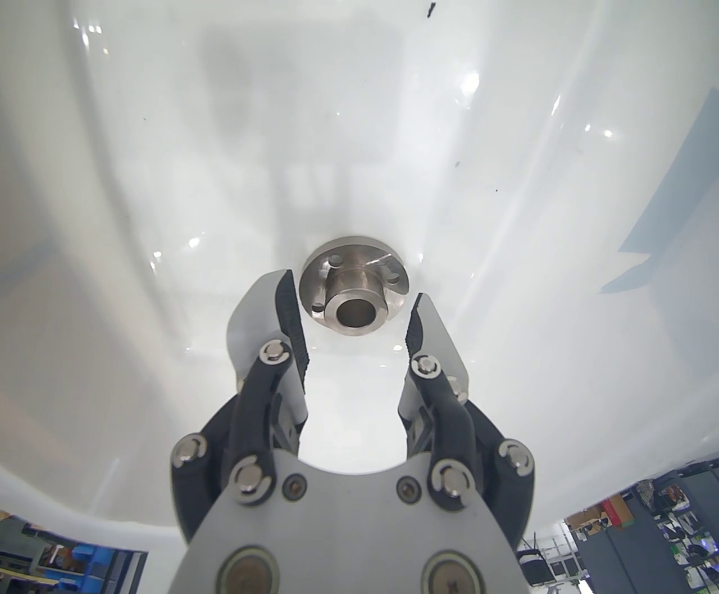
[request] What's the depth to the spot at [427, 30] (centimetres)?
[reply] 8.2 centimetres.
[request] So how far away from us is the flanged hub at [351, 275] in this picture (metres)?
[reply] 0.126 metres.
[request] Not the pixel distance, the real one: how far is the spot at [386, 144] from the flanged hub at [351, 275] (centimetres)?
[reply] 5.6 centimetres.
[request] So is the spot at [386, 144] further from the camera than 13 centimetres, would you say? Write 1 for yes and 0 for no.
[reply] 0
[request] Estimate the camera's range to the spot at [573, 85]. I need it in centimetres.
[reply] 9.2 centimetres.
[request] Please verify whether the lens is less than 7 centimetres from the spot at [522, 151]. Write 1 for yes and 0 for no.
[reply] 0
